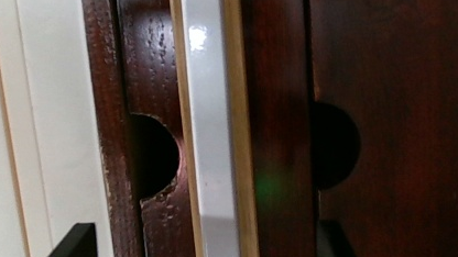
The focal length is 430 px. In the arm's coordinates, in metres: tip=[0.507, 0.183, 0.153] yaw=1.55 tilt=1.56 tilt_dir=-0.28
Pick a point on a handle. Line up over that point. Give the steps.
Handle: pixel (216, 167)
Where the gripper would land: (209, 210)
Offset right in the image ~ -0.017 m
Offset up in the image ~ 0.006 m
Image right, in the arm's axes = (cos(yaw), sin(yaw)) = (cos(1.55), sin(1.55)) = (0.021, 1.000)
Image up, in the arm's axes = (-sin(yaw), cos(yaw)) = (-1.000, 0.021)
Move = offset right * image right + offset up * image up = -0.017 * (0.021, 1.000) + 0.006 * (-1.000, 0.021) = (-0.006, -0.017) m
Goal = tip + move = (0.507, 0.183) + (-0.006, -0.017) = (0.501, 0.166) m
Distance to move = sqrt((-0.006)**2 + (-0.017)**2) = 0.018 m
Already lined up (within 0.02 m)? 0.018 < 0.02, so yes
